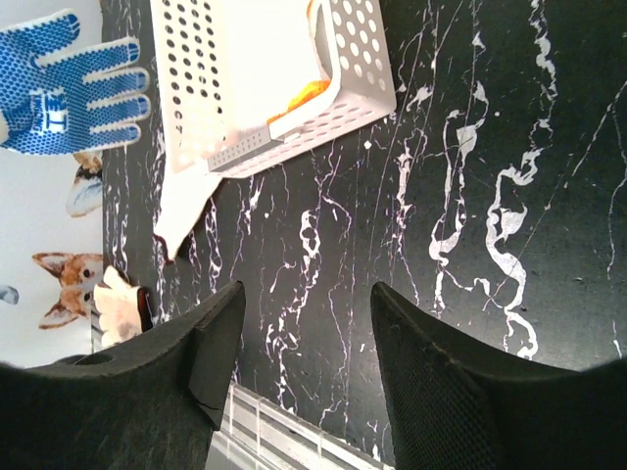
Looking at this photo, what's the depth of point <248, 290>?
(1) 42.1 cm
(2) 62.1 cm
1
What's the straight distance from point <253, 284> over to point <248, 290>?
1.1 cm
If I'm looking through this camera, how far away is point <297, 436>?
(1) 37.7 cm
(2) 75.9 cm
1
